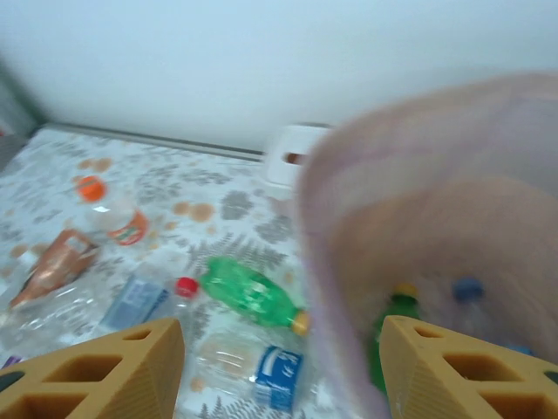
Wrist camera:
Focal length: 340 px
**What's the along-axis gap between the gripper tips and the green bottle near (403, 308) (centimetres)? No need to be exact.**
24 cm.

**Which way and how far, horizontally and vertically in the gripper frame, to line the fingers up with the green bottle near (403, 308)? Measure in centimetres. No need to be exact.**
14 cm right and 21 cm down.

